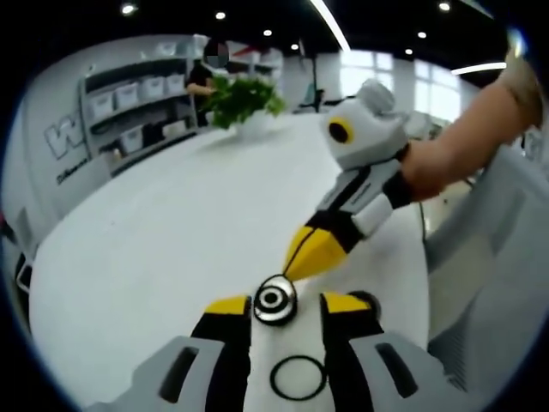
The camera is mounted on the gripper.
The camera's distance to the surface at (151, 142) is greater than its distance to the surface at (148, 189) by 124 centimetres.
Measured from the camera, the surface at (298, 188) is 35 centimetres away.
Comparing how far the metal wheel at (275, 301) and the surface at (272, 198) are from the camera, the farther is the surface at (272, 198).
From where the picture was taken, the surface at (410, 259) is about 18 centimetres away.
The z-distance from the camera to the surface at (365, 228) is 12 centimetres.
